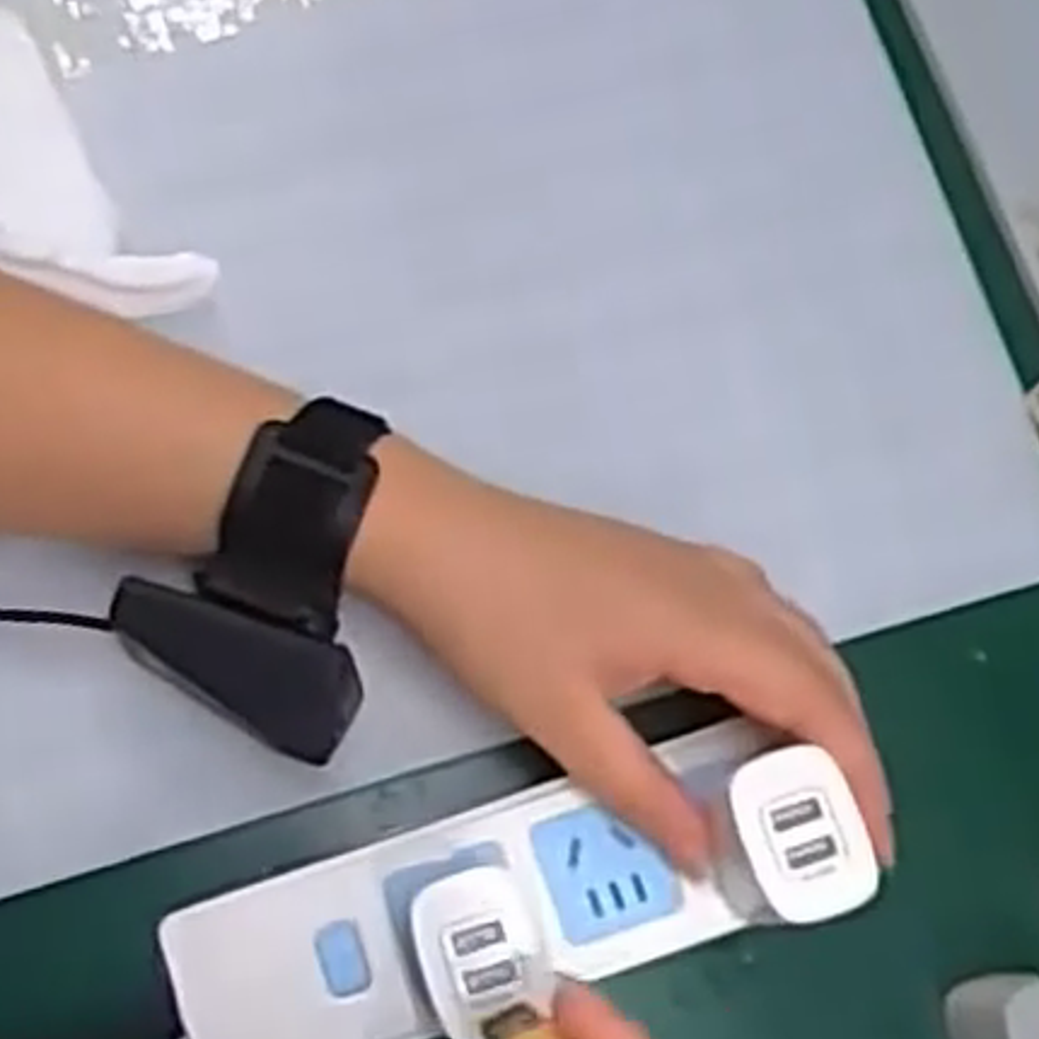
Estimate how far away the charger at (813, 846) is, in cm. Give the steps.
Endpoints: (773, 749), (831, 922)
True size ≈ 4.7 cm
Apparent size = √((831 - 773)² + (922 - 749)²) = 182 px
Focal length ≈ 1610 px
Depth = focal length × true size / apparent size = 1610 × 4.7 / 182 = 41.6 cm
